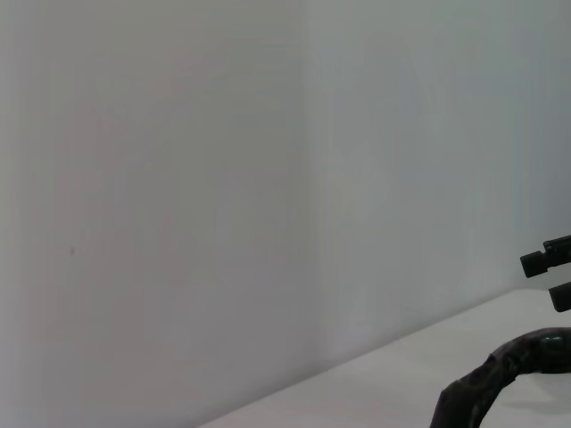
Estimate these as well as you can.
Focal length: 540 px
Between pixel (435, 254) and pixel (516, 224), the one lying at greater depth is pixel (516, 224).
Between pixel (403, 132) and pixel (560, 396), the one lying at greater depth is pixel (403, 132).
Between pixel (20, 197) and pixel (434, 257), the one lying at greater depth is pixel (434, 257).
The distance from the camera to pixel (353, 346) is 57.9 centimetres.
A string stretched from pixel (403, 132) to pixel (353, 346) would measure 23.8 centimetres.
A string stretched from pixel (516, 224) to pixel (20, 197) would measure 66.3 centimetres.
